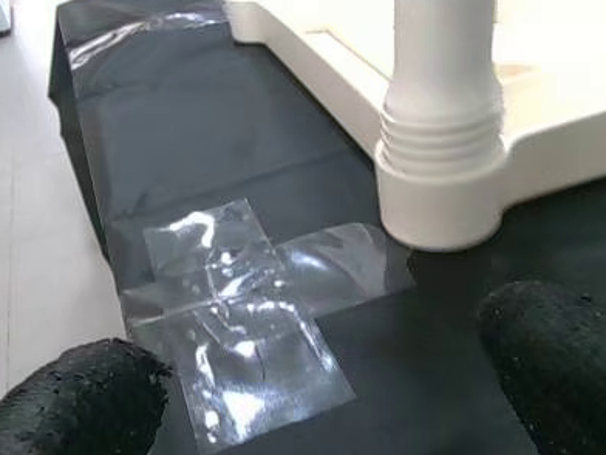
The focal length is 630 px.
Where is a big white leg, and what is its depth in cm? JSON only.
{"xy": [439, 155], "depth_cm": 23.5}
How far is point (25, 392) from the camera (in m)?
0.08
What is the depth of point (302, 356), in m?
0.23
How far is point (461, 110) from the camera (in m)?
0.23
